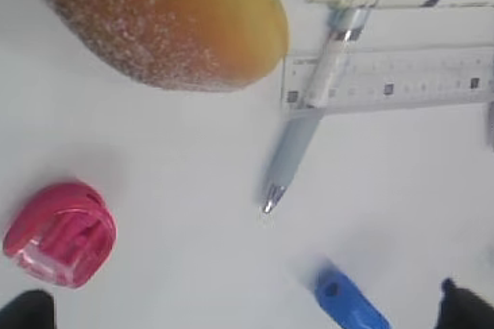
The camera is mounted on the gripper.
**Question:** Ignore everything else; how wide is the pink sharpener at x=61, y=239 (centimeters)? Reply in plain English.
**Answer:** The real width of the pink sharpener at x=61, y=239 is roughly 3.8 cm.

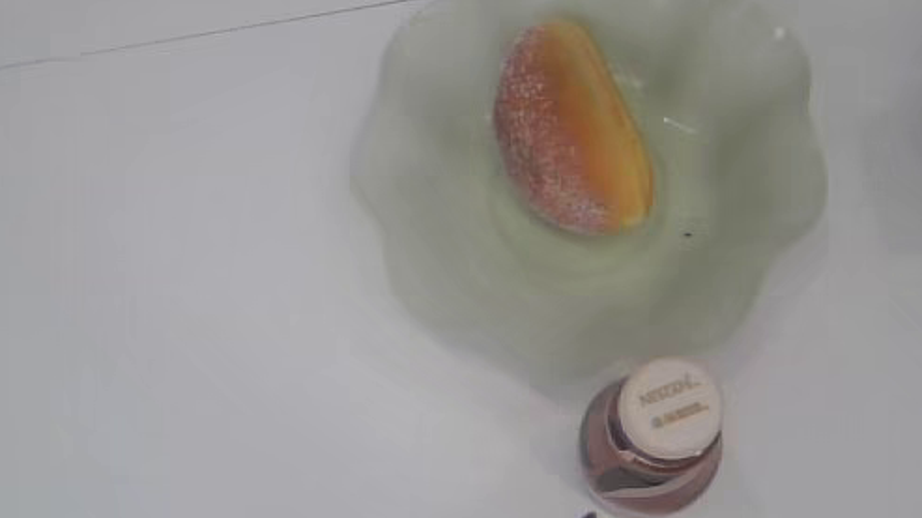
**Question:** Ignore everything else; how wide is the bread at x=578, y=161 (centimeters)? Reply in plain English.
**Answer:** The real width of the bread at x=578, y=161 is roughly 6.1 cm.

